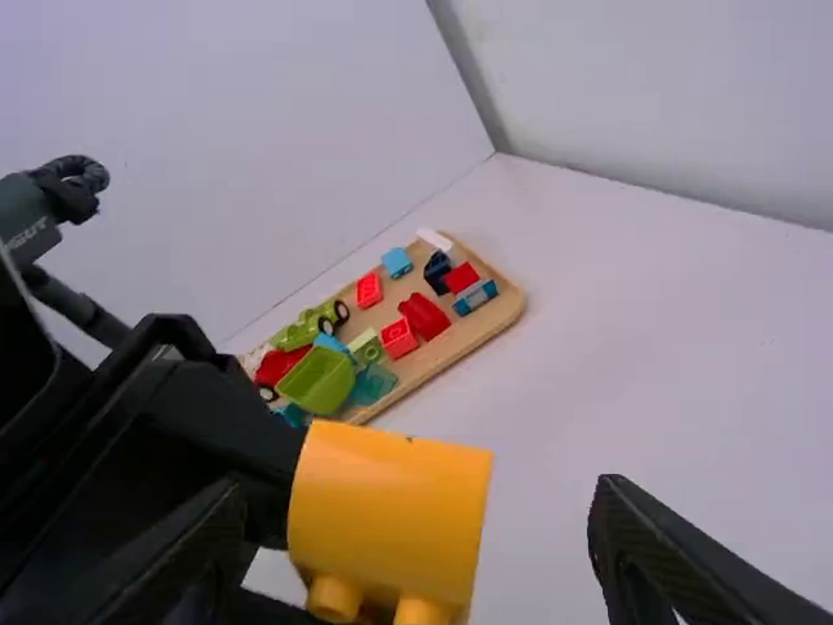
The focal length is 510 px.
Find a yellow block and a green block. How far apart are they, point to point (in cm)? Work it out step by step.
Yellow block: at (385, 507), depth ~ 8.1 cm
Green block: at (366, 348), depth ~ 52.3 cm
Offset in the image plane ~ 4.8 cm
Depth offset = 52.3 - 8.1 = 44.2 cm
Total distance = sqrt(offset in the image plane**2 + depth offset**2) = sqrt(4.8**2 + 44.2**2) = 44.5 cm
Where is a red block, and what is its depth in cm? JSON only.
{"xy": [400, 341], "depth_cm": 51.1}
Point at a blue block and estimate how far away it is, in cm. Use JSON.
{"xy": [397, 263], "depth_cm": 65.9}
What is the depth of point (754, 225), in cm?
42.0
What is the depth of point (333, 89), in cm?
71.7
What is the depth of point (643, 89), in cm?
49.5
